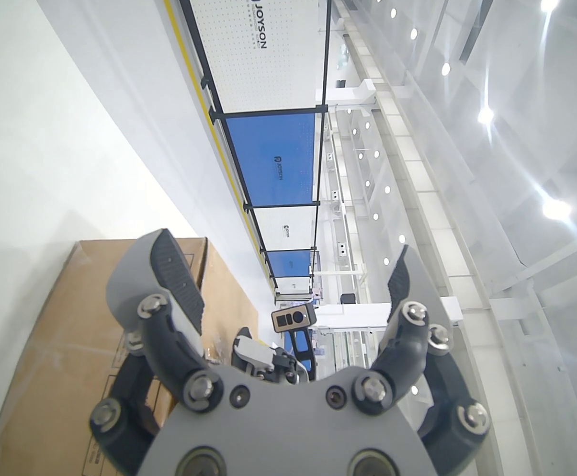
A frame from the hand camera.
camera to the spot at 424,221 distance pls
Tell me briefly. Approximately 5.29 m.
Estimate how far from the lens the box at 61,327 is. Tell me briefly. About 0.20 m.
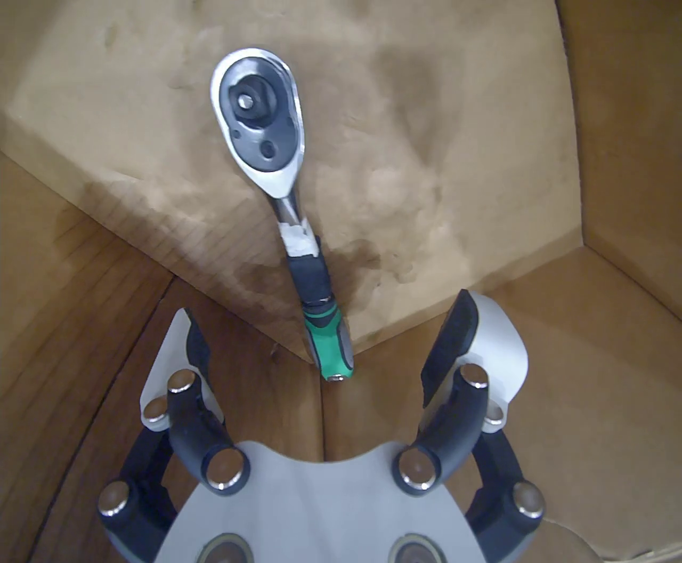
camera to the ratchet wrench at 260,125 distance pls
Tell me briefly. Approximately 0.09 m.
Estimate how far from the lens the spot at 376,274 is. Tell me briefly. About 0.17 m.
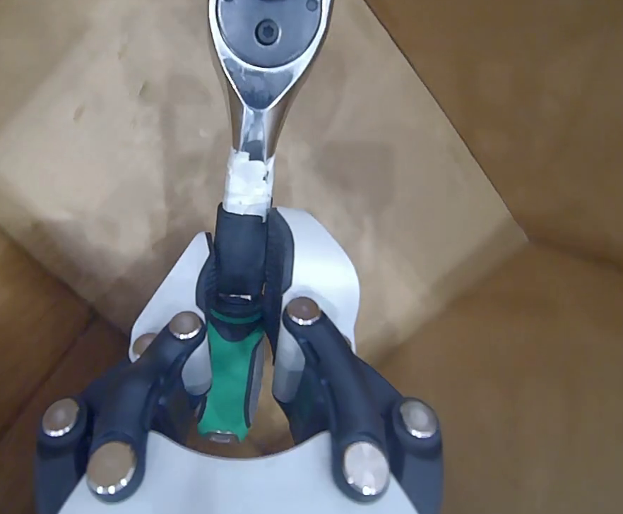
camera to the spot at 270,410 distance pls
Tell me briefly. Approximately 0.23 m.
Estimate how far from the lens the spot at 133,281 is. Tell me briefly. About 0.18 m.
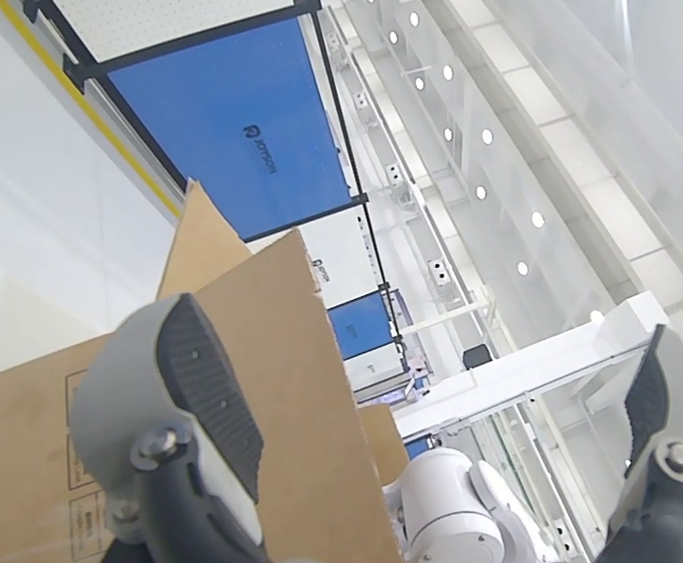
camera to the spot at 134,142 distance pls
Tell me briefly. Approximately 2.71 m.
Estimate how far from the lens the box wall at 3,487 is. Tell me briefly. About 0.27 m.
